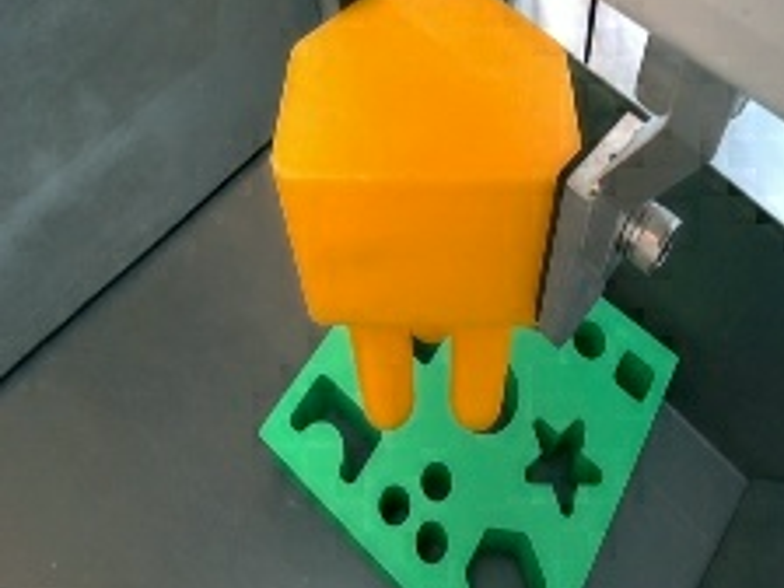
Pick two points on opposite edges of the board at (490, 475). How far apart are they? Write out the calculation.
Actual span ≈ 24.0 cm
Opposite edges: (290, 390), (608, 526)
Apparent span = sqrt((608 - 290)^2 + (526 - 390)^2) = 346 px
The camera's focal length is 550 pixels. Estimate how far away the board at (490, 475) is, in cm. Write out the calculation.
Depth = focal length * actual span / apparent span = 550 * 24.0 / 346 = 38.2 cm
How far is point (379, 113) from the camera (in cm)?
11.6
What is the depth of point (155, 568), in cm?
40.4
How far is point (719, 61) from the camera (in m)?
0.069
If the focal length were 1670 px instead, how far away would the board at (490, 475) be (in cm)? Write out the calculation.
Depth = focal length * actual span / apparent span = 1670 * 24.0 / 346 = 115.8 cm
